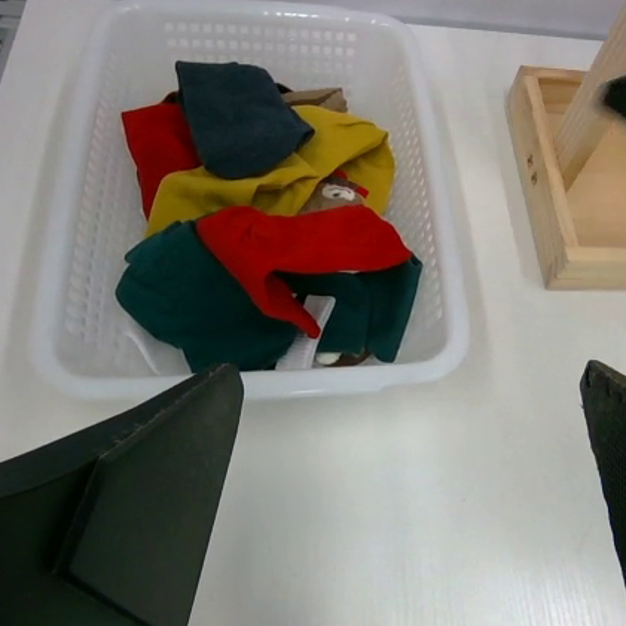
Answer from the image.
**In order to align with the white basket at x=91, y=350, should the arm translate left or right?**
Left.

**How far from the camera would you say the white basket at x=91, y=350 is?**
Approx. 14.7 in.

